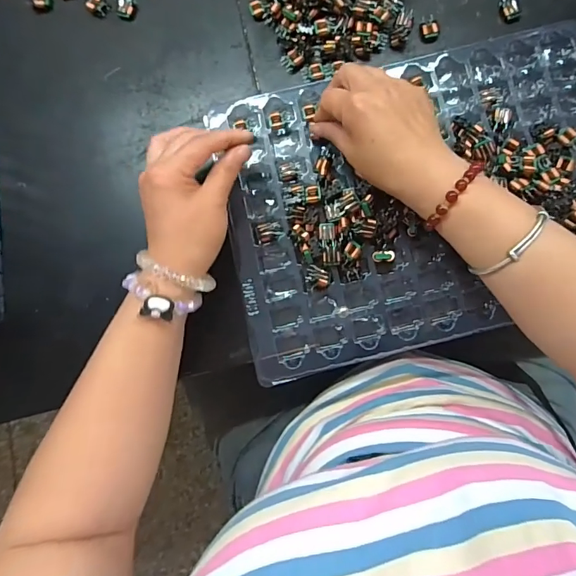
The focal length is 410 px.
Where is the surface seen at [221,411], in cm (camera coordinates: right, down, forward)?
(-7.0, 13.5, 50.7)

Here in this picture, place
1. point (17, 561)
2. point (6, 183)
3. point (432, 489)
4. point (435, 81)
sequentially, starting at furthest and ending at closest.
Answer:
point (6, 183) > point (435, 81) > point (17, 561) > point (432, 489)

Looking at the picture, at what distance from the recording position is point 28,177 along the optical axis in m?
0.399

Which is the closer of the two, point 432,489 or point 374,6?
point 432,489

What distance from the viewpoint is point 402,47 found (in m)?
0.341

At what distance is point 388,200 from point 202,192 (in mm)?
141

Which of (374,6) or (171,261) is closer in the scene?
(171,261)

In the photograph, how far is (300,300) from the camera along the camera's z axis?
33.7 cm

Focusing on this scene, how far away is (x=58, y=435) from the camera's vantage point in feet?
1.003

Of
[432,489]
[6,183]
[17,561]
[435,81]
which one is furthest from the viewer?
[6,183]

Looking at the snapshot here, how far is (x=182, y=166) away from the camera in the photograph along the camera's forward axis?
11.24 inches

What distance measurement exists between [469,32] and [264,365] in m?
0.347

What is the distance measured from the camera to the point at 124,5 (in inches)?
14.87

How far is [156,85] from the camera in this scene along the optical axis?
0.376 m

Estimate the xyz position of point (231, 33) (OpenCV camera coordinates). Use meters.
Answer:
(-0.050, -0.239, 0.366)

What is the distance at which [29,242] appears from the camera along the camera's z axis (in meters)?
0.393

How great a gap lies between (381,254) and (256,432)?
0.257 meters

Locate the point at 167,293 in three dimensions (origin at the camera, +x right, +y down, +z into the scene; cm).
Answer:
(-7.9, 0.1, 29.6)

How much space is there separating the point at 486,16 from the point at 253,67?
8.73 inches

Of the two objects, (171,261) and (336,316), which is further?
(336,316)

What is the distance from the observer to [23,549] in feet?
0.959

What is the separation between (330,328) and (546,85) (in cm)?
28.2

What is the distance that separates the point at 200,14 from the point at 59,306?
294 mm
